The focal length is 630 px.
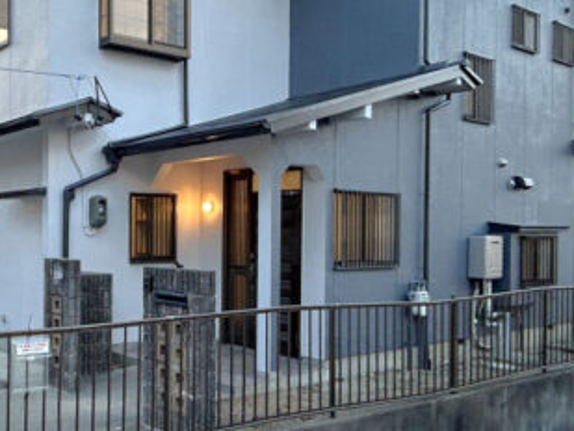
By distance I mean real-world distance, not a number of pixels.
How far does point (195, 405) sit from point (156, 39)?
6.17 meters

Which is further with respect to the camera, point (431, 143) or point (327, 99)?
point (431, 143)

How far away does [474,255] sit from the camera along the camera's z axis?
35.5 ft

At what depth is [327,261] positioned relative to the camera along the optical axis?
833 cm

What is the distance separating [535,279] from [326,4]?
19.7ft

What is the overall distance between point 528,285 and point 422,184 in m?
3.60

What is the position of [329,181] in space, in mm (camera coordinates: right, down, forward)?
(440, -420, 8401)

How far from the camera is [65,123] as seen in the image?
823cm

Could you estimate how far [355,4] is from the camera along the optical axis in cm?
1101

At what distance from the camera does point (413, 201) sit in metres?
9.88

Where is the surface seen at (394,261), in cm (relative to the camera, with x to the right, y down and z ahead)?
(135, 64, 952)

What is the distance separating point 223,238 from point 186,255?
686mm

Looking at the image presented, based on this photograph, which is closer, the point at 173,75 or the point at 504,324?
the point at 504,324

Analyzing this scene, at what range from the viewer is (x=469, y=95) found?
11265 millimetres

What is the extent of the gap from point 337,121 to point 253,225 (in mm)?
1838

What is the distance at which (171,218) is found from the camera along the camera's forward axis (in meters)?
9.63

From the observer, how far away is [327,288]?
27.3 ft

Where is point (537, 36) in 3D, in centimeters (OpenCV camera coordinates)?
(424, -321, 1345)

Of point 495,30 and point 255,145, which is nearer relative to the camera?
point 255,145

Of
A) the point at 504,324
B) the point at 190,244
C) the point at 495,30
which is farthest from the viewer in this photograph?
the point at 495,30

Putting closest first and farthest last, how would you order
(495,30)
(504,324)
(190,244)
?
1. (504,324)
2. (190,244)
3. (495,30)

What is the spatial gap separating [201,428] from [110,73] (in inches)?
233

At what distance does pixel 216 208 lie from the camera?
9.55 metres
